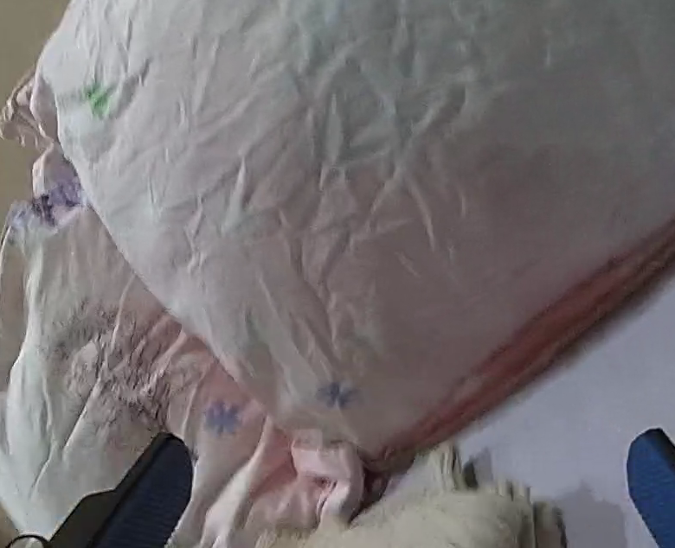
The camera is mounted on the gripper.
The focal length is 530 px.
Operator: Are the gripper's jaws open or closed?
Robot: The gripper's jaws are open.
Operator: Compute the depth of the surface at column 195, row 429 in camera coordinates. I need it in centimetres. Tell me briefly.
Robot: Somewhere near 35.5 centimetres.
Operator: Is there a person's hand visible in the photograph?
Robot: No, there is no hand visible in the photograph.
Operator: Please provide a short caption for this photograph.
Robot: Gripper above crumpled fabrics
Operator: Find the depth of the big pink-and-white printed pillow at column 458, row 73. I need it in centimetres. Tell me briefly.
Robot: Close to 17.1 centimetres.
